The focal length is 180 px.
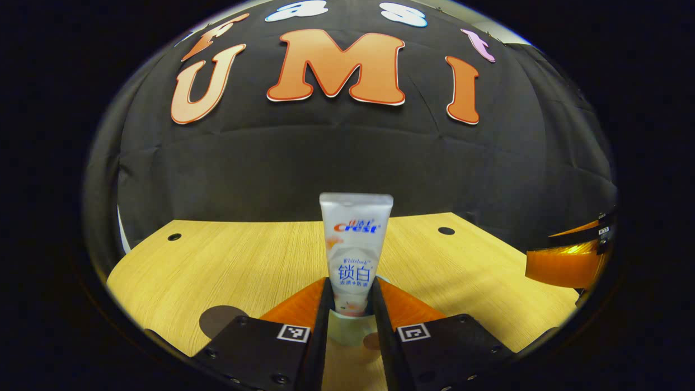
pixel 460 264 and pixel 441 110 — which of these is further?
pixel 441 110

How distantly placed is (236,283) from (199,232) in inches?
13.23

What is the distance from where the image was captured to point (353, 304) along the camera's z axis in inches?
4.76

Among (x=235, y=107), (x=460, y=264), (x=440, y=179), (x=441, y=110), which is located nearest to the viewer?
(x=460, y=264)

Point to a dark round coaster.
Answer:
(218, 320)

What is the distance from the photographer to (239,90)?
1.221 ft

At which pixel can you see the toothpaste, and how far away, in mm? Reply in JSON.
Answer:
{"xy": [356, 248], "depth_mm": 103}

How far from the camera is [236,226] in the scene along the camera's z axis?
0.513m

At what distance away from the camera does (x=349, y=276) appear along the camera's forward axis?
0.364 ft

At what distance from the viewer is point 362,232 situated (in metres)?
0.100

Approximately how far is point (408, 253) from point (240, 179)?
0.533m

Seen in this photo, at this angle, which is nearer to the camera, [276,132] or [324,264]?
[324,264]

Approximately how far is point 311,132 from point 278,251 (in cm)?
37.0

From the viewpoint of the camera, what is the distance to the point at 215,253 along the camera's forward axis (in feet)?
1.177

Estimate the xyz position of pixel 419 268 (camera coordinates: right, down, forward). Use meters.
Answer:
(0.158, 0.181, 0.335)

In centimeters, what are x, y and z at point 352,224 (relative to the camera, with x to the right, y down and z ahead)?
(0.3, 1.8, 9.8)

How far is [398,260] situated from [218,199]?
584mm

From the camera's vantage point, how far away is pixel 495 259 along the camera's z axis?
317 mm

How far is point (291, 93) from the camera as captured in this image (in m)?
0.401
